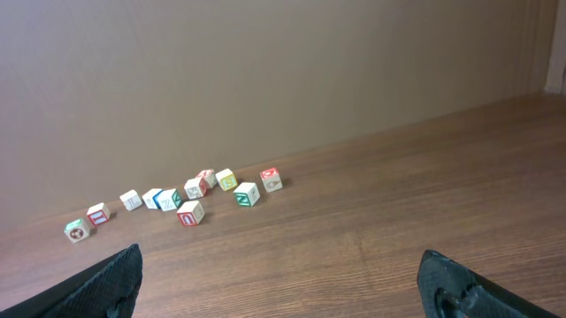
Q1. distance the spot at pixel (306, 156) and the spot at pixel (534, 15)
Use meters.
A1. 0.501 meters

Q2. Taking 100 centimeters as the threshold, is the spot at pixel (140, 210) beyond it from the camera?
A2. nope

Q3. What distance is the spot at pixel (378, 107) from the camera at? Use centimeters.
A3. 59.6 centimeters

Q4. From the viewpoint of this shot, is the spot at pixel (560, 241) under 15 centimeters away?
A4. nope

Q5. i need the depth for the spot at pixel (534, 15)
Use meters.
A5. 0.532 meters

